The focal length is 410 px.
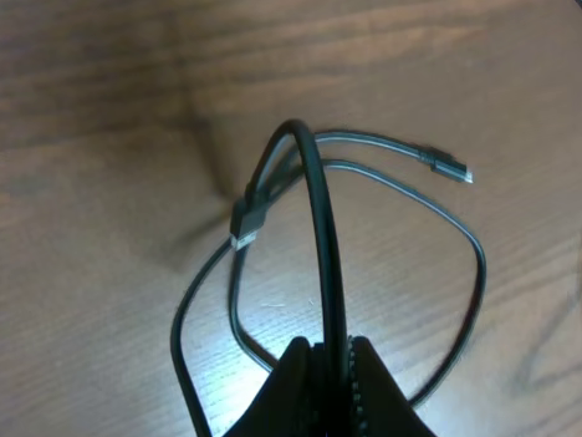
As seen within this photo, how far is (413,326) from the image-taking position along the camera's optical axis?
0.788 feet

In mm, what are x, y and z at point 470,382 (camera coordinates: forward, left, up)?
(246, -115, -105)

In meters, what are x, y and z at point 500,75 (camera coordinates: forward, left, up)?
(0.250, -0.137, 0.094)

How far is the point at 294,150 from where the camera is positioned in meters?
0.23

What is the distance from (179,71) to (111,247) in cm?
9.8

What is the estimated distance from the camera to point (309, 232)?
0.23 metres

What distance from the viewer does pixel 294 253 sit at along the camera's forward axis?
23.0 centimetres

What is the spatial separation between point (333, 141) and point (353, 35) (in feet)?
0.21

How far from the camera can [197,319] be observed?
0.22 metres

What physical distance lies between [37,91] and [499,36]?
26.9 cm

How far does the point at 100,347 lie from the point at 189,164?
10.4 cm

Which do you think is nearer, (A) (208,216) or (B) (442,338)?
(A) (208,216)

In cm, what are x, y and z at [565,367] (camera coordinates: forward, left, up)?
(25.7, -18.8, -10.2)

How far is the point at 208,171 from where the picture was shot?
22.2 centimetres

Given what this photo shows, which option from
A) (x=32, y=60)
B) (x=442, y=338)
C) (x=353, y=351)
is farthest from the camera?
(x=442, y=338)

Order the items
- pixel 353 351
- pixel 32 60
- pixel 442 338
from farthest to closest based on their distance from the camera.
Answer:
pixel 442 338 > pixel 32 60 > pixel 353 351

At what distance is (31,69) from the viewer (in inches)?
8.27

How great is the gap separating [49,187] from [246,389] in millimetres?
145

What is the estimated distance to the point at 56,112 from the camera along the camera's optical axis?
0.694 ft

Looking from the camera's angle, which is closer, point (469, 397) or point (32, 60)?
point (32, 60)

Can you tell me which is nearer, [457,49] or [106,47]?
[106,47]

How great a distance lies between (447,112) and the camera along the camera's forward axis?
244 mm

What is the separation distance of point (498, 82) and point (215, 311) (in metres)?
0.23
